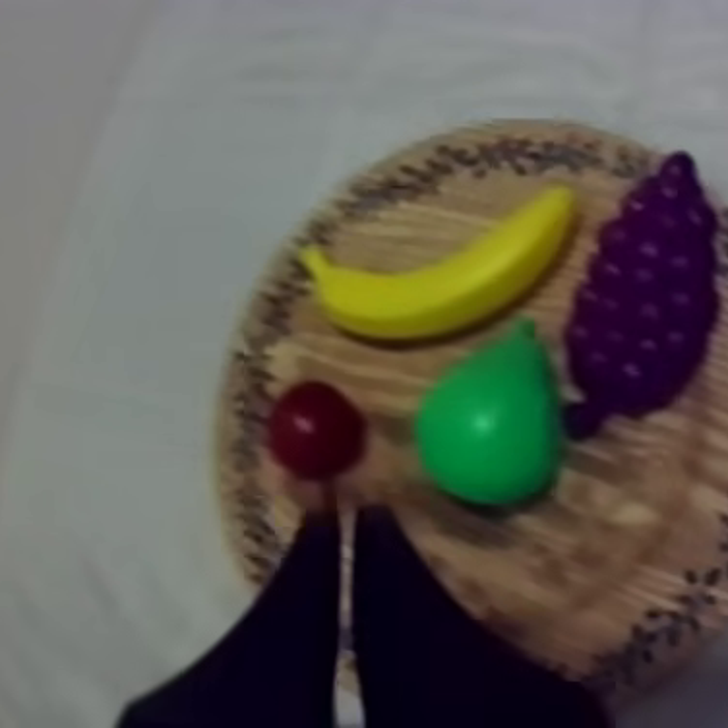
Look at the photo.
To grasp the pear, what opening width is needed? Use cm.
7.2 cm wide.
Length of the straight line joining the pear at [488, 424] and the wooden board at [665, 531]? Use cm.
Around 10.5 cm.
distance from camera to the wooden board? Use cm.
32.7 cm.
